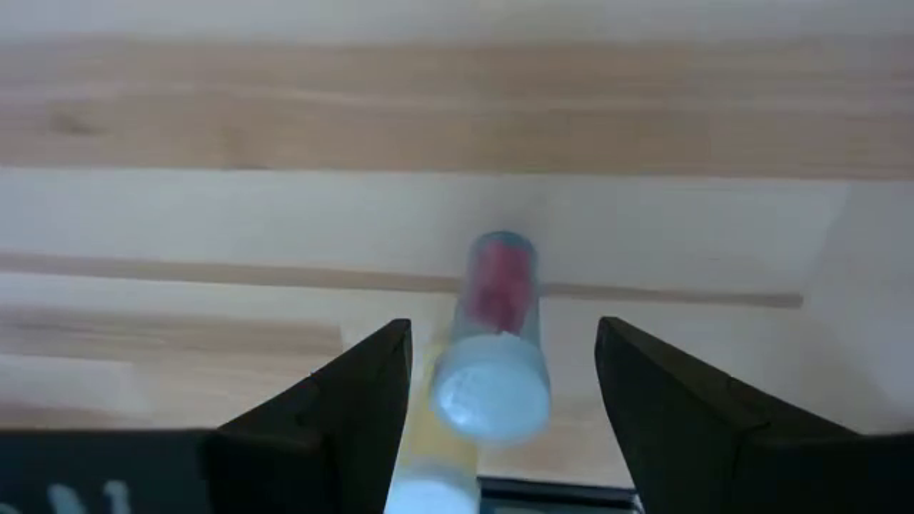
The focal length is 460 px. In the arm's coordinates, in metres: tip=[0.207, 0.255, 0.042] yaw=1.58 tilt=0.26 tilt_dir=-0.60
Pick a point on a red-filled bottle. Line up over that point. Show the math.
Red-filled bottle: at (491, 343)
Going straight down, the gripper lands at: (503, 339)
Offset right in the picture: about -0.002 m
Offset up in the picture: about 0.007 m
Picture right, in the arm's axes = (cos(yaw), sin(yaw)) = (cos(1.58), sin(1.58)) = (-0.009, 1.000)
Picture up, in the arm's axes = (-sin(yaw), cos(yaw)) = (-1.000, -0.009)
Move = offset right * picture right + offset up * picture up = -0.002 * (-0.009, 1.000) + 0.007 * (-1.000, -0.009) = (-0.007, -0.002) m
Target = tip + move = (0.207, 0.255) + (-0.007, -0.002) = (0.200, 0.253) m
Length of the move = sqrt((-0.007)^2 + (-0.002)^2) = 0.007 m
Lined up already (within 0.02 m)? 0.007 < 0.02, so yes
